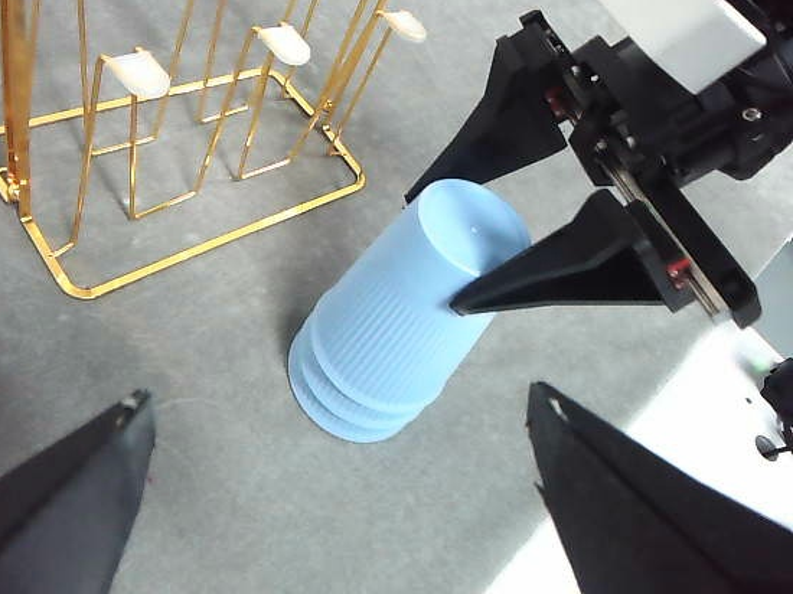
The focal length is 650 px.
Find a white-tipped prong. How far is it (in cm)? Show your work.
Location: (404, 23)
Edge pixels: (392, 11), (421, 41)
Span in pixels = √((421 - 392)² + (41 - 11)²) = 42 px
Actual span ≈ 2.4 cm
Distance from the camera = focal length × actual span / span in pixels = 650 × 2.4 / 42 = 37.1 cm
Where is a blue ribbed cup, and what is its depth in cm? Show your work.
Location: (381, 342)
Edge pixels: (356, 262), (461, 359)
Span in pixels = √((461 - 356)² + (359 - 262)²) = 143 px
Actual span ≈ 6.8 cm
Distance from the camera = focal length × actual span / span in pixels = 650 × 6.8 / 143 = 30.9 cm
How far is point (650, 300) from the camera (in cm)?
24.4
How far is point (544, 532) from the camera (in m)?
0.384
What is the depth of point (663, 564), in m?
0.079
